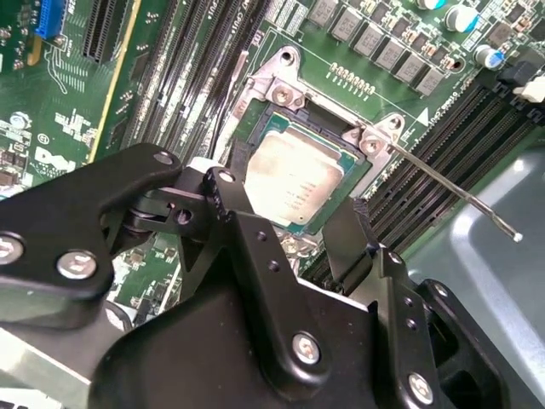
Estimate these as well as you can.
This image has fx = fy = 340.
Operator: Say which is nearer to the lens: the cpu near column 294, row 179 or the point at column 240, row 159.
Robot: the point at column 240, row 159
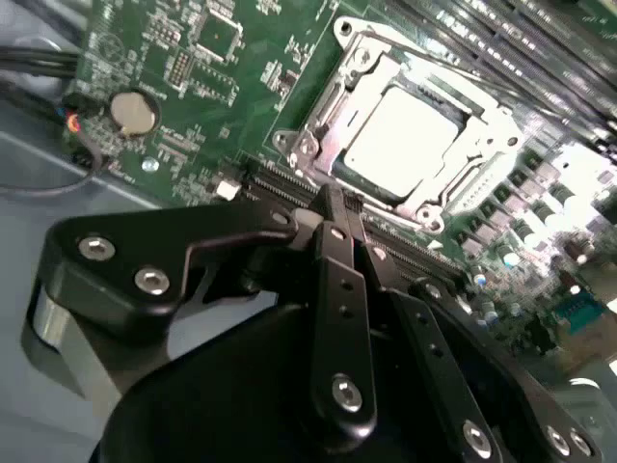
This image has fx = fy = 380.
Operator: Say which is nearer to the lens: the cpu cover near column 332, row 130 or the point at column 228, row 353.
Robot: the point at column 228, row 353
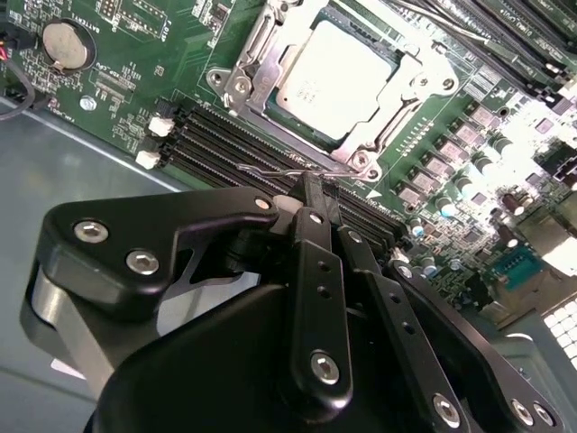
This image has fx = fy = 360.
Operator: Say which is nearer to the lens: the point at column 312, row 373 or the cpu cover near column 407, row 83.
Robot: the point at column 312, row 373
